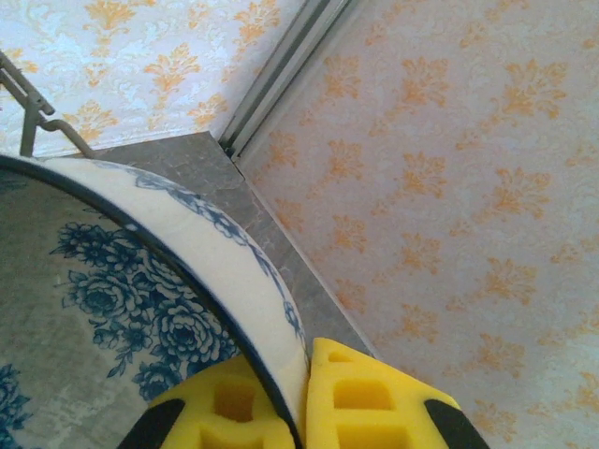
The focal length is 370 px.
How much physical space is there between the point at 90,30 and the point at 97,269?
217 mm

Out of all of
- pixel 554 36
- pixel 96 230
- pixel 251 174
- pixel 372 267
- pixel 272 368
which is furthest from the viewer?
pixel 251 174

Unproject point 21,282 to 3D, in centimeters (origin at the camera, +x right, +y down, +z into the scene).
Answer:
(-8.8, 1.9, 11.3)

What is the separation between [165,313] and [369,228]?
350 mm

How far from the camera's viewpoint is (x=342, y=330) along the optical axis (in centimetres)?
42.0

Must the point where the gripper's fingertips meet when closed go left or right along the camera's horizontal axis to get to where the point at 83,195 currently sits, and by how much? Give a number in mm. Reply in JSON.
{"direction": "left", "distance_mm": 36}

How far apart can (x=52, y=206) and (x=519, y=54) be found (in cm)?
36.0

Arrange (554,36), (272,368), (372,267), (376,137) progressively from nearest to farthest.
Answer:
(272,368), (554,36), (376,137), (372,267)

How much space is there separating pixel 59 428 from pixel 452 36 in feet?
1.280

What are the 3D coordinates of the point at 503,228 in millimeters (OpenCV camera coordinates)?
(200, 7, 364)

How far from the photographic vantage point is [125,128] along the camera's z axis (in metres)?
0.366

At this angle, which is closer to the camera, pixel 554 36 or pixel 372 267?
pixel 554 36

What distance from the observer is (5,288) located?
111 millimetres

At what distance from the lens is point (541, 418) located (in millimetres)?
403

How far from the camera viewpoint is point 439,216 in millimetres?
398

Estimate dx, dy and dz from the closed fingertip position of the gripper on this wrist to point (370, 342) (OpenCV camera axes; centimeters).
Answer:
(9.2, 13.3, 41.2)

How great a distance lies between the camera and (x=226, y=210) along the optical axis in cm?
41.7

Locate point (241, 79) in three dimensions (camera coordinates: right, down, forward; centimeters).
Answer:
(-7.2, -16.5, 42.5)

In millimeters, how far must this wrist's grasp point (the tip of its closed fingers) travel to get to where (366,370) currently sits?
24

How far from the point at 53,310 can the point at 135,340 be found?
28mm

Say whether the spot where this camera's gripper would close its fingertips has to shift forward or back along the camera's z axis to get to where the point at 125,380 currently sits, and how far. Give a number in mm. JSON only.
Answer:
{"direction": "forward", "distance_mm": 37}

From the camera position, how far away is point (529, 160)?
33.3cm

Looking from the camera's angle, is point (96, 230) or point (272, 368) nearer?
point (272, 368)

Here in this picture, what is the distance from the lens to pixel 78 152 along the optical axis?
0.344 meters

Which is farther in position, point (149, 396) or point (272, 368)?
point (149, 396)

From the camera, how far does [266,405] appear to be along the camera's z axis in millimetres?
62

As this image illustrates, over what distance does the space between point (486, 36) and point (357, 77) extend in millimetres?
130
